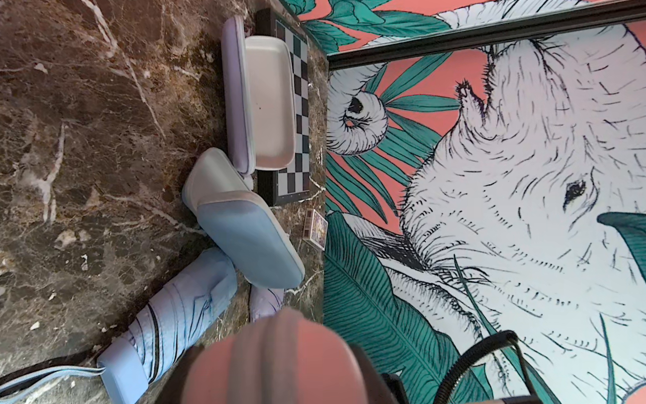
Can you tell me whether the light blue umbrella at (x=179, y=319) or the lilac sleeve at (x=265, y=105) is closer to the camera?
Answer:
The light blue umbrella.
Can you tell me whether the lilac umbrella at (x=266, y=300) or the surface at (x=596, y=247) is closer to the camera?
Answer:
The lilac umbrella at (x=266, y=300).
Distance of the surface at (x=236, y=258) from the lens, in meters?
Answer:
About 0.384 meters.
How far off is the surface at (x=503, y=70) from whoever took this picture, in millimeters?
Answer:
About 791 millimeters.
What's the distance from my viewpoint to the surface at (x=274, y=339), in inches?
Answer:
About 3.1 inches.
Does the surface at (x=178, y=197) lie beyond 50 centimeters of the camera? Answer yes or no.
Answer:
No.
